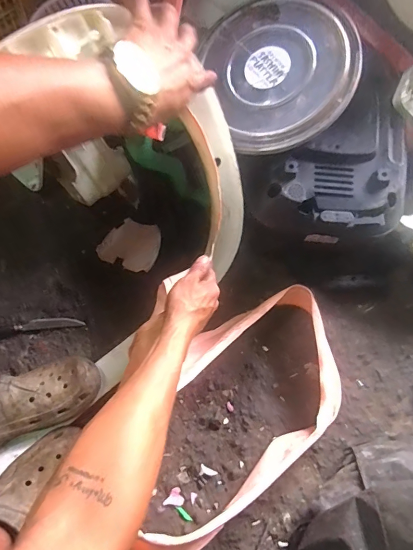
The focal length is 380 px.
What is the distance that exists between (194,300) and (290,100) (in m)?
0.31

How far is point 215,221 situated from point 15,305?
15.45 inches

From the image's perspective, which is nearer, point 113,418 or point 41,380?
point 113,418

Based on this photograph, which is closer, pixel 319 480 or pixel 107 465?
pixel 107 465

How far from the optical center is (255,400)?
0.68 meters

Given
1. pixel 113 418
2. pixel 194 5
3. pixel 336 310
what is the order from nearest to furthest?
1. pixel 113 418
2. pixel 194 5
3. pixel 336 310

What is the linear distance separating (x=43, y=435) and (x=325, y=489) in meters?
0.45

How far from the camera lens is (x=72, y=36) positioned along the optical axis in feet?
1.17

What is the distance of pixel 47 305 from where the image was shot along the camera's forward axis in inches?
26.68

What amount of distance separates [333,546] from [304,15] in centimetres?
76.3

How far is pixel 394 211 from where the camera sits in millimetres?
602

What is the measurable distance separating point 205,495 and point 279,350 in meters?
0.28

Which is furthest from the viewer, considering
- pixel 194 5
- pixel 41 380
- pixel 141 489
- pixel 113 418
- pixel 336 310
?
pixel 336 310

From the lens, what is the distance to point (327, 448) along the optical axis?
2.215 ft

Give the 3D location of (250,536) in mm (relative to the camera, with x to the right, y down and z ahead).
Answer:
(71, 426, 612)

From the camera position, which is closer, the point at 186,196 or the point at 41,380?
the point at 41,380

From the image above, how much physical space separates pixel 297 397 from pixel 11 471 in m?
0.48

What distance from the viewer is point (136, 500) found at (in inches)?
12.80

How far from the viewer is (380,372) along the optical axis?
71.7cm

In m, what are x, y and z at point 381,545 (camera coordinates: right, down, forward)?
(0.227, 0.352, 0.496)

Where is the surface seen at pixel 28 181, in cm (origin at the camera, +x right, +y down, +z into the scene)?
(-32.7, -17.2, 69.4)

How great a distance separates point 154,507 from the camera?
607 mm

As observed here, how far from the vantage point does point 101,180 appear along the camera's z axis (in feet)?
2.09
